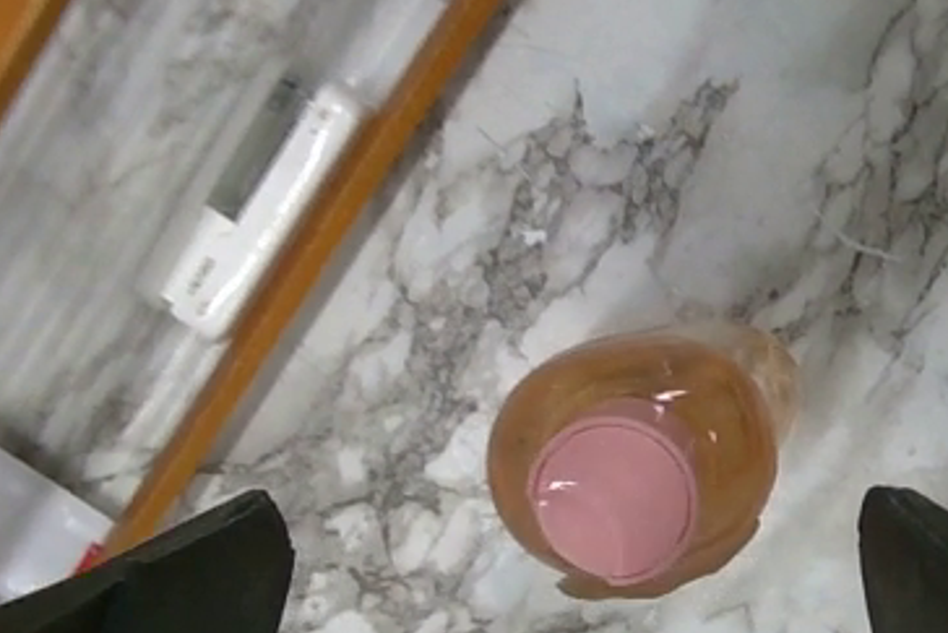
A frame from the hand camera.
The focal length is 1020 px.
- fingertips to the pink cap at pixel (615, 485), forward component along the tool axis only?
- 1.9 centimeters
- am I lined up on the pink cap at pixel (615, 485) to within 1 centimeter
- no
